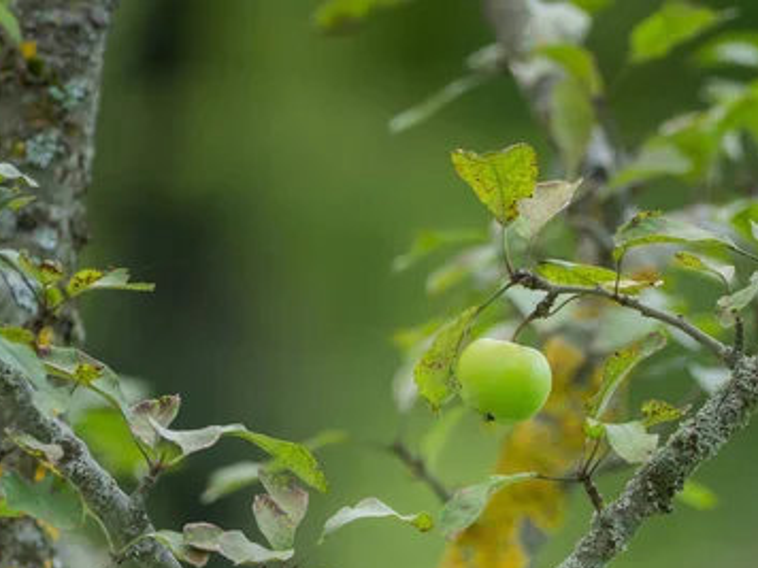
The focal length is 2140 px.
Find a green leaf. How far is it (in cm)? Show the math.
Pixel: (588, 277)
Edge pixels: (537, 269), (658, 284)
Span in the image = √((658 − 537)² + (284 − 269)²) = 122 px
Real span ≈ 5.3 cm
Distance from the camera = focal length × real span / span in the image = 2140 × 5.3 / 122 = 93.0 cm
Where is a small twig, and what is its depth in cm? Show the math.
Pixel: (633, 307)
Edge pixels: (516, 273), (731, 349)
Span in the image = √((731 − 516)² + (349 − 273)²) = 228 px
Real span ≈ 9.6 cm
Distance from the camera = focal length × real span / span in the image = 2140 × 9.6 / 228 = 90.1 cm
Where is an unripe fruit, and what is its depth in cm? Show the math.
Pixel: (503, 379)
Edge pixels: (458, 362), (548, 396)
Span in the image = √((548 − 458)² + (396 − 362)²) = 96 px
Real span ≈ 4.1 cm
Distance from the camera = focal length × real span / span in the image = 2140 × 4.1 / 96 = 91.4 cm
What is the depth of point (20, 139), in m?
1.152
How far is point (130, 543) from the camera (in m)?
0.871
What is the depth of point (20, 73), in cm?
116.5
